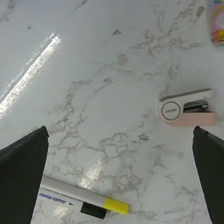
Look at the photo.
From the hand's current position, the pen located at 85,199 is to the left.
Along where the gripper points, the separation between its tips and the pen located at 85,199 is 27 mm.
